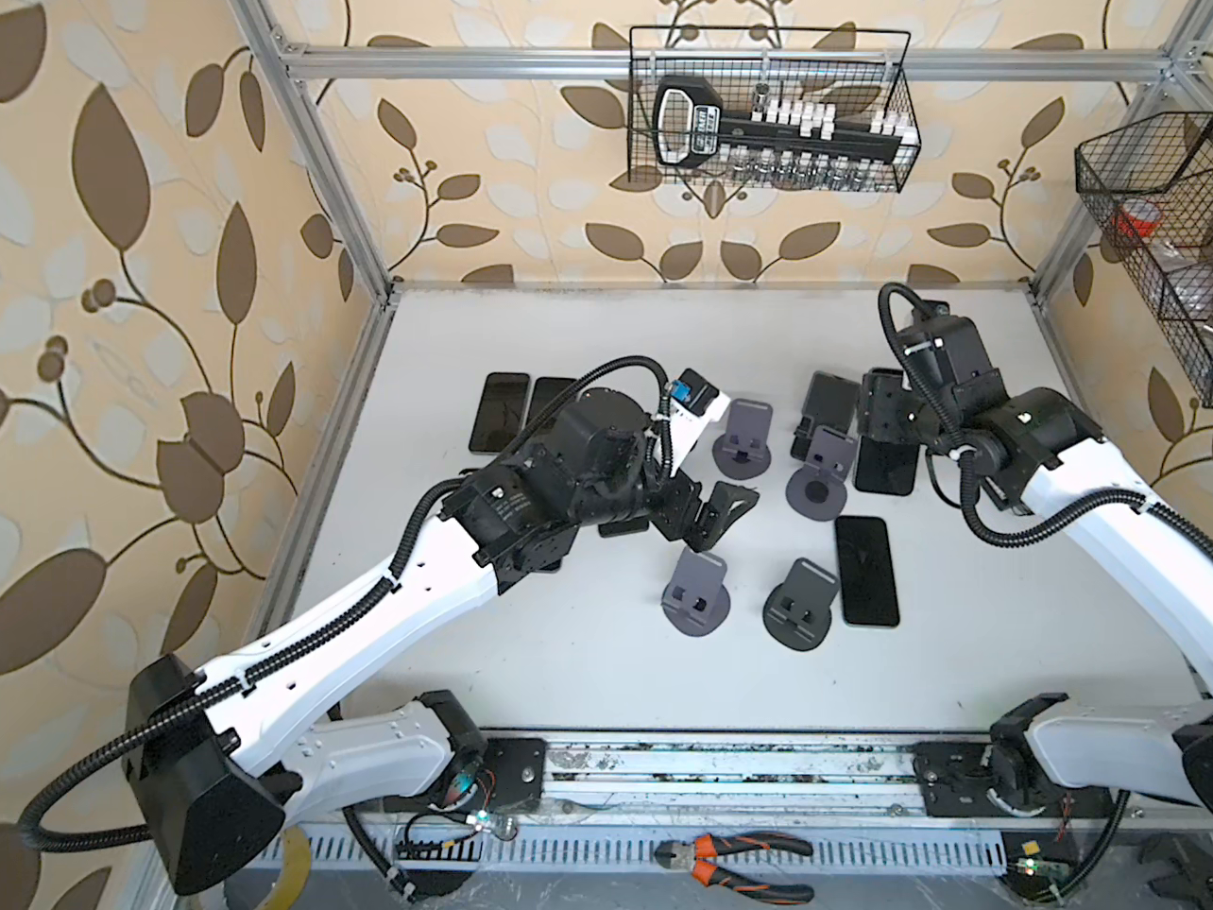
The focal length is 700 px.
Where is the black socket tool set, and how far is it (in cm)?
(692, 127), 86.2 cm
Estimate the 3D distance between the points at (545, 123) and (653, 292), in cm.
34.8
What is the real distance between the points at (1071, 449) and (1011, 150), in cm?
70.1
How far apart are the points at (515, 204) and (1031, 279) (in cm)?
92.6
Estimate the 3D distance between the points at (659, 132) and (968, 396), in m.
0.505
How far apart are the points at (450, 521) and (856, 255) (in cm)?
90.4
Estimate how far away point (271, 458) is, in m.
0.958
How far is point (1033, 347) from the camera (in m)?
1.164
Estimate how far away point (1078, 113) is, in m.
1.007
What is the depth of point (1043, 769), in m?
0.634
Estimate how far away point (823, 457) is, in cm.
93.1
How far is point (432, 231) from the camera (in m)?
1.182
